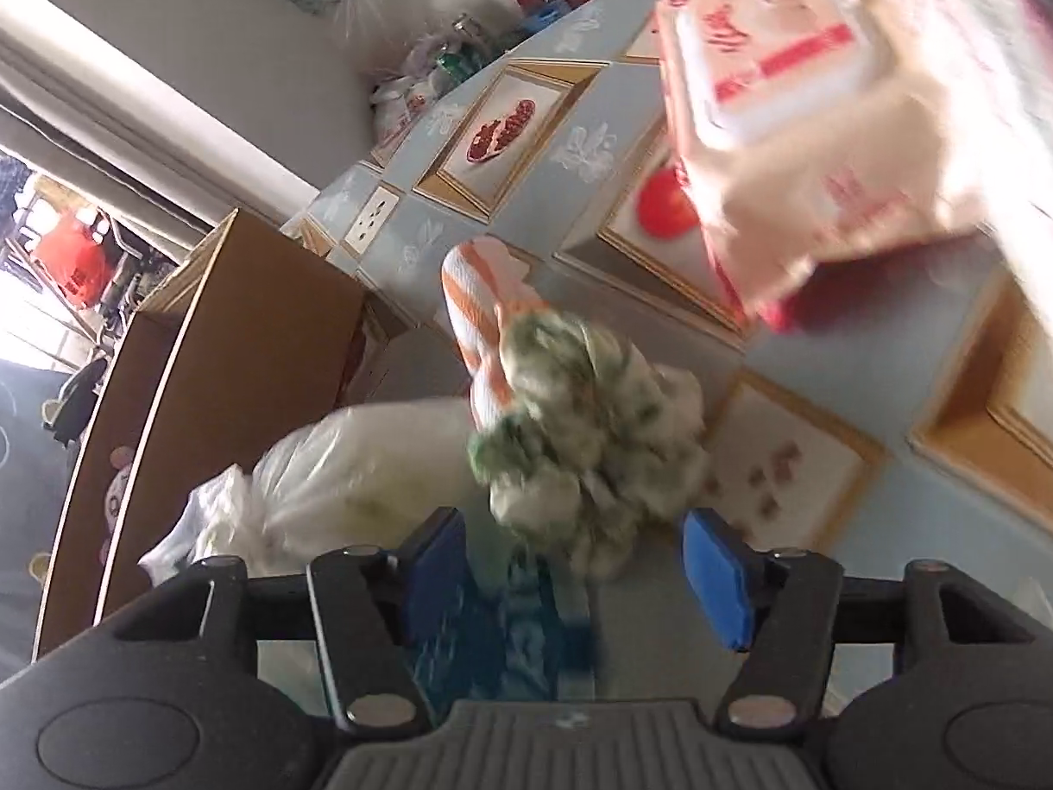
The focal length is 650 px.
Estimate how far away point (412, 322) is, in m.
0.412
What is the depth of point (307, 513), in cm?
25.4
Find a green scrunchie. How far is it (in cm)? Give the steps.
Location: (589, 431)
Edge pixels: (529, 544), (634, 346)
Size in pixels = sqrt((634 - 529)**2 + (544 - 346)**2) = 224 px
True size ~ 7.8 cm
Depth = focal length * true size / size in pixels = 650 * 7.8 / 224 = 22.6 cm
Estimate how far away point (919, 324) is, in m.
0.207
